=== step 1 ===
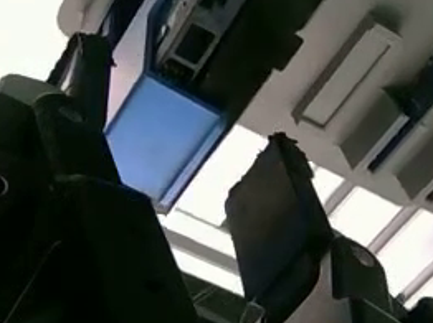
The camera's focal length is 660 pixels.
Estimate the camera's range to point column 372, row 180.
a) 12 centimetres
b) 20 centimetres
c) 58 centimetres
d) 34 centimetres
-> d
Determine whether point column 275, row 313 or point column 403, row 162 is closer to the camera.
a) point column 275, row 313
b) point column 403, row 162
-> a
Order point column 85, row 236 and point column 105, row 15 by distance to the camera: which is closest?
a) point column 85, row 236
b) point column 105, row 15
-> a
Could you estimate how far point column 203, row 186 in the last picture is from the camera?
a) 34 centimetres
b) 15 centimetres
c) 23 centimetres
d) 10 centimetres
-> a
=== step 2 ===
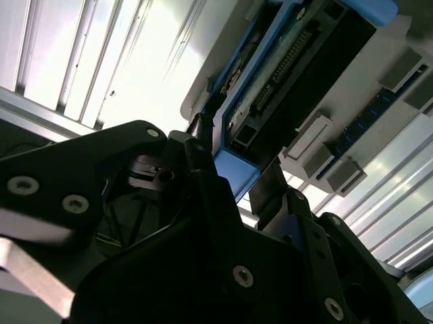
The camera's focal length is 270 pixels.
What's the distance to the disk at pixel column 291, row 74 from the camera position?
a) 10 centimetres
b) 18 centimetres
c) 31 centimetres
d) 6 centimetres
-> a
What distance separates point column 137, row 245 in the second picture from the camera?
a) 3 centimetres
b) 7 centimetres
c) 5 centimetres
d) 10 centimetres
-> b
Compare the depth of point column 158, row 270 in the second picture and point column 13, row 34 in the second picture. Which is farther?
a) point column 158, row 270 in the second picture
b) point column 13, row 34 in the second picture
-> b
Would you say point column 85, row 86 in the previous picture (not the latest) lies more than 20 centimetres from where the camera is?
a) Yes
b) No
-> b
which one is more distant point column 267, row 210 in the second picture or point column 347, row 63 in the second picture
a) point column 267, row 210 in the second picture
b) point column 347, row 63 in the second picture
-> a
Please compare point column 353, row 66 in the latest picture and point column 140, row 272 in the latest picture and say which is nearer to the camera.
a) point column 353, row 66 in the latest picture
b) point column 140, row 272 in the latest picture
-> b
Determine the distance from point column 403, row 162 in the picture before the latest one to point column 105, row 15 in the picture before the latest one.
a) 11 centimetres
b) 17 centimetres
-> b
